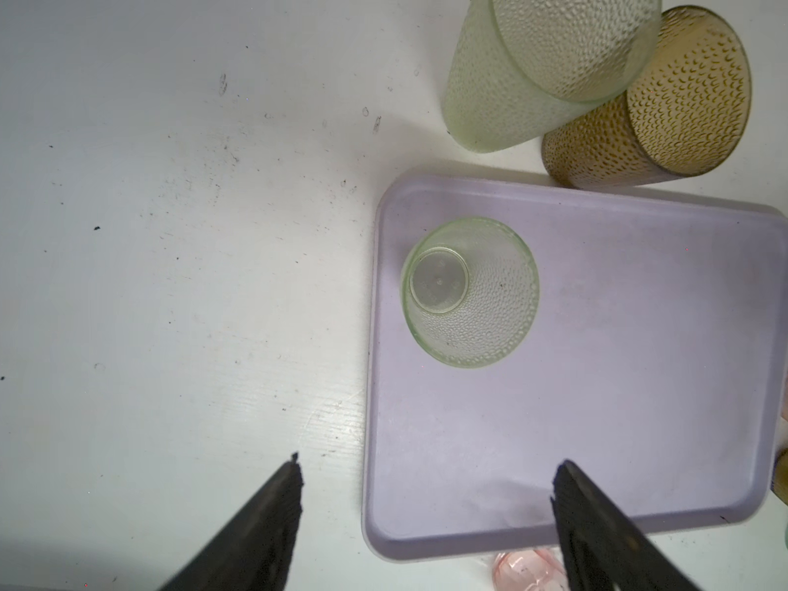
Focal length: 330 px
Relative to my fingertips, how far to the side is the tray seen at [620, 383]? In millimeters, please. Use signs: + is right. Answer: +169
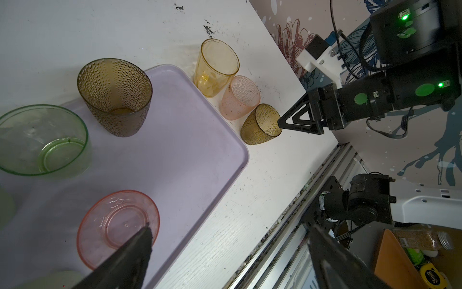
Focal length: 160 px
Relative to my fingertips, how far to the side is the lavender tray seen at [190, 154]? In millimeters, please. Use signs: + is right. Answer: -74
